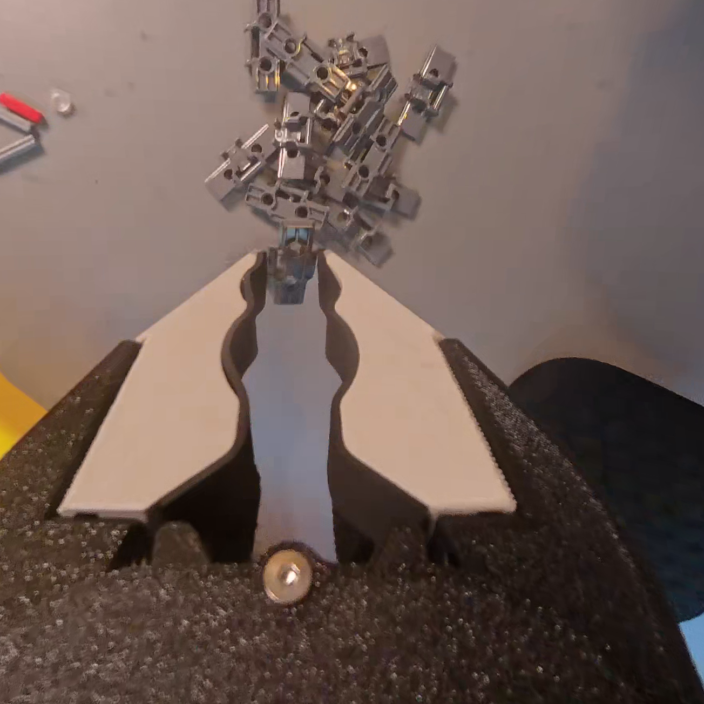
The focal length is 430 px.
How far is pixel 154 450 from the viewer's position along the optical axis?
71mm

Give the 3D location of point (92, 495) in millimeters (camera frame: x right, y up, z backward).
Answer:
(-39, -21, -64)

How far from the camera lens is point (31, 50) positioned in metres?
0.147

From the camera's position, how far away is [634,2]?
195 mm

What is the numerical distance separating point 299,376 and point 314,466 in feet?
0.169

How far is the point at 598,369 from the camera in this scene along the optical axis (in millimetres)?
240

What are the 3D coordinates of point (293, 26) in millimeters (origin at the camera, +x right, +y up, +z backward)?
(-25, 138, -167)

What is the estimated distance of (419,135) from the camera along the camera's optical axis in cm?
19.4

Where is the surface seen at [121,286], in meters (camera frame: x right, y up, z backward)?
(-0.106, 0.031, -0.186)

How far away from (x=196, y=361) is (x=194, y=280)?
11.9cm

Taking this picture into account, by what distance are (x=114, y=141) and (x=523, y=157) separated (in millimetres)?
187

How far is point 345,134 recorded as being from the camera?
17.6 centimetres

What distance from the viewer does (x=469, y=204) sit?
8.25 inches

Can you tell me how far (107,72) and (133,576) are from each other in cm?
19.1

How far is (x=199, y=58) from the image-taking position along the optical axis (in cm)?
16.3

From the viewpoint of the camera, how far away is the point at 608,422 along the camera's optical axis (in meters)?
0.242
